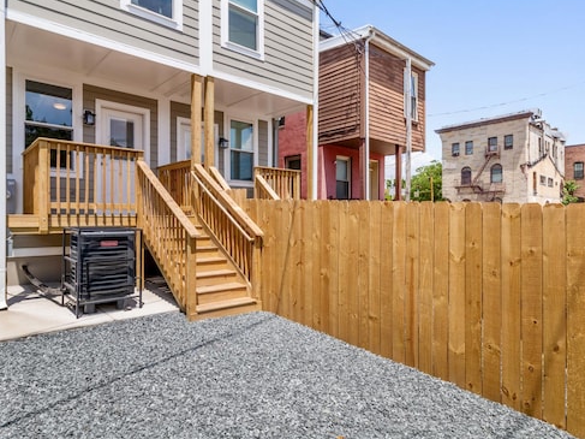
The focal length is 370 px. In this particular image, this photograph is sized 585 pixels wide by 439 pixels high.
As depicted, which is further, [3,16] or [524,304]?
[3,16]

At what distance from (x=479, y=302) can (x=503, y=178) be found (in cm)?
2852

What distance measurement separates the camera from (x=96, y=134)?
21.6 feet

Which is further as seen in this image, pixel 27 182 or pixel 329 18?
pixel 329 18

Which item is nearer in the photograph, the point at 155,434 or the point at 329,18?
the point at 155,434

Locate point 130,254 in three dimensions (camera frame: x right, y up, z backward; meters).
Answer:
(-2.19, -0.47, -4.83)

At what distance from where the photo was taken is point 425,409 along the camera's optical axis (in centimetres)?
266

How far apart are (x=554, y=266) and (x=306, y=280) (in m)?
2.51

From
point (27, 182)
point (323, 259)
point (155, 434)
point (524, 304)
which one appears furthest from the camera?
point (27, 182)

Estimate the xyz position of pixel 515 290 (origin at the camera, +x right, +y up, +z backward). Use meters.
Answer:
(1.58, -0.50, -2.74)

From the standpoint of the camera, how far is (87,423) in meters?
2.28

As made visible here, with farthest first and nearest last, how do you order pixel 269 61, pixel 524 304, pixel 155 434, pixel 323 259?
pixel 269 61 > pixel 323 259 > pixel 524 304 > pixel 155 434

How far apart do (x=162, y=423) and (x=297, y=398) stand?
95 centimetres

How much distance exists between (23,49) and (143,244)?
3464 mm

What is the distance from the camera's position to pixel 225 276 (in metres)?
5.28

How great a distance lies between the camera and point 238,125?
895 cm

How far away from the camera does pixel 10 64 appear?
5.58m

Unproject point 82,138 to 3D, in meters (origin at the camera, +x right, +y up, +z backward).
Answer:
(-3.82, 1.46, -6.41)

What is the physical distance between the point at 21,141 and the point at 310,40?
624 centimetres

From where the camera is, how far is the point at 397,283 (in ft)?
11.4

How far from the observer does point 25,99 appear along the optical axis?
5859 millimetres

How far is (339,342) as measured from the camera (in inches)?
156

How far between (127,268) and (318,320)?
2.61m
